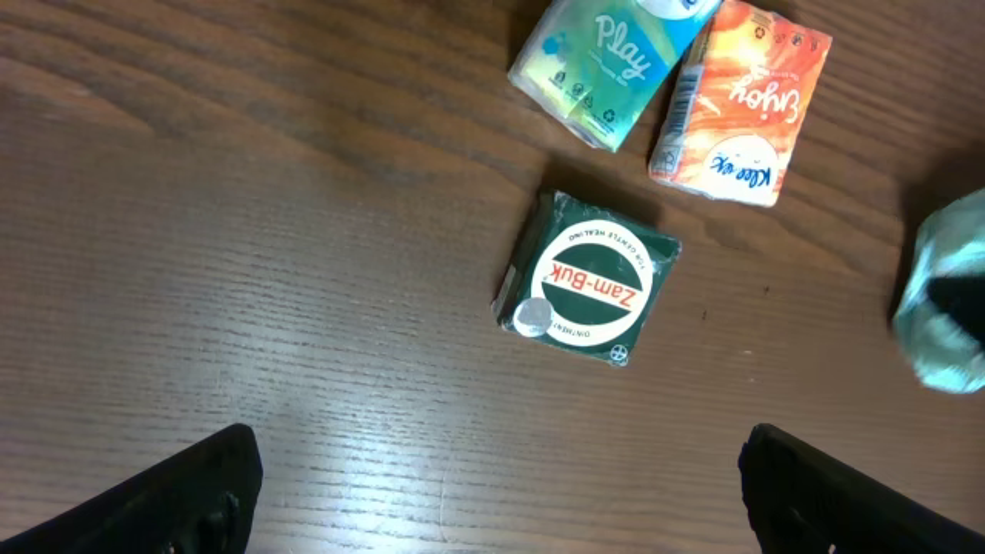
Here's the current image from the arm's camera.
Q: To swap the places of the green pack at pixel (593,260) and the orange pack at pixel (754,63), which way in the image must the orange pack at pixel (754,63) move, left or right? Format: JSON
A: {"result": "left"}
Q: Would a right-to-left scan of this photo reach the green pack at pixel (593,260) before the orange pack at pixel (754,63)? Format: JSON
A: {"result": "no"}
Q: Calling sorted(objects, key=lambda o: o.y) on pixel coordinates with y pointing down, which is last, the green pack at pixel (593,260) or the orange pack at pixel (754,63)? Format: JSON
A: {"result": "the green pack"}
